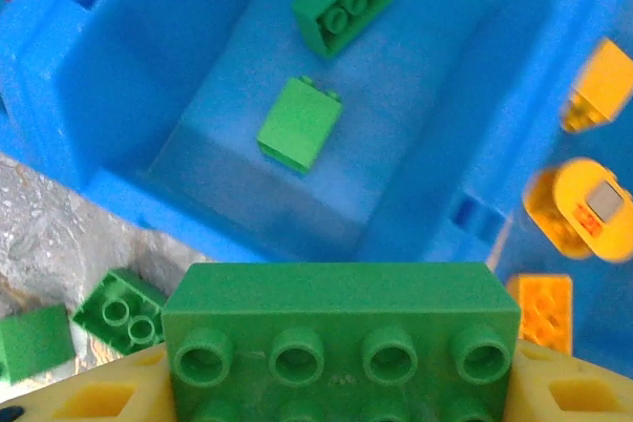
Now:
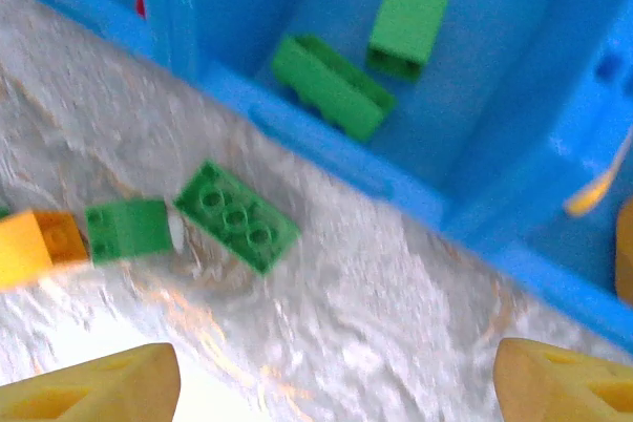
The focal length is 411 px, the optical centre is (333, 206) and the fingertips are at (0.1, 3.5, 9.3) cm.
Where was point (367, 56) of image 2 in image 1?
[262, 151]
